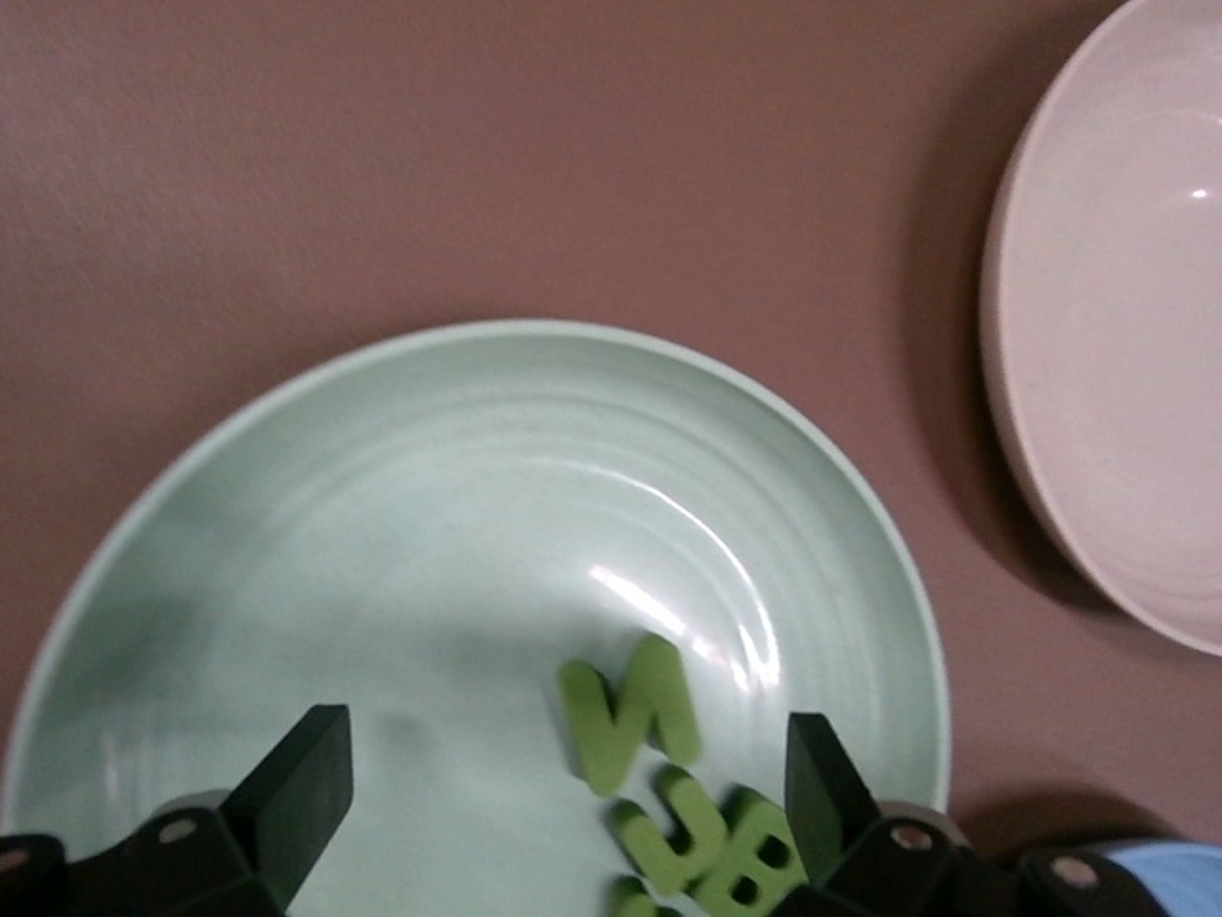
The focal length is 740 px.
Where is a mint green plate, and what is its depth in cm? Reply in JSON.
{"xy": [468, 507], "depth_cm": 17.2}
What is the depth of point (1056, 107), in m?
0.194
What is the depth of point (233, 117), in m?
0.163
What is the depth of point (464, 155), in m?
0.176
